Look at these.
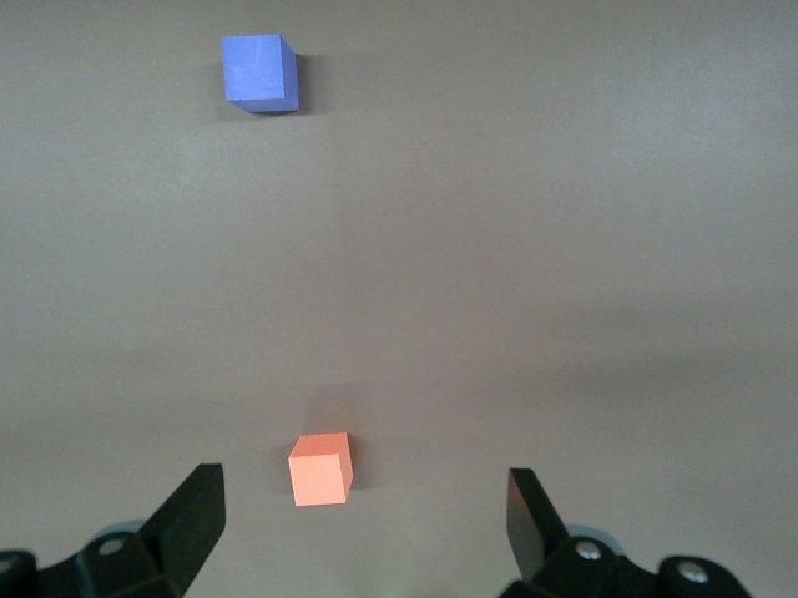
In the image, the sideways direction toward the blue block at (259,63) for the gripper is left.
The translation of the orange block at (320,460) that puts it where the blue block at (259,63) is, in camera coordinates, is 4.7 cm left, 41.9 cm up and 7.9 cm back.
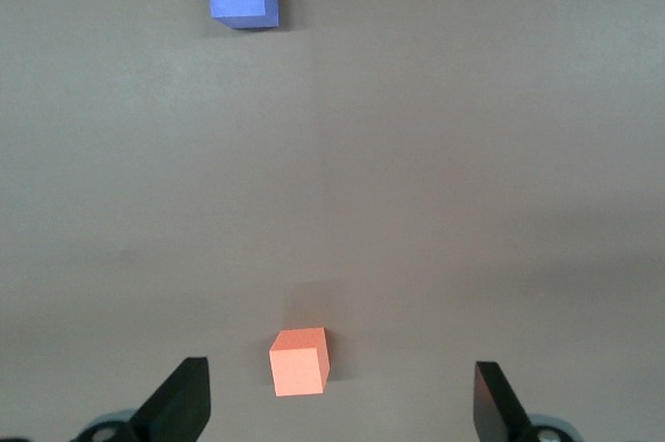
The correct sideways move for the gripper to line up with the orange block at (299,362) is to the left.
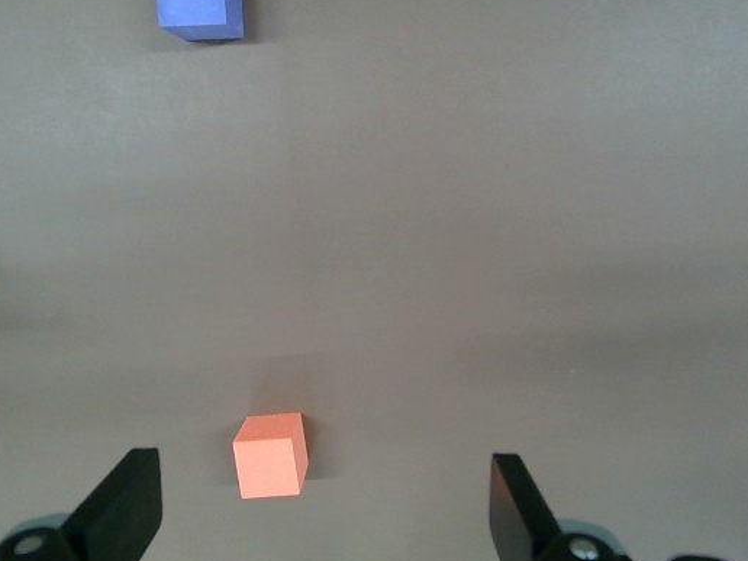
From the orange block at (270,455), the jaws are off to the right as seen in the photo.
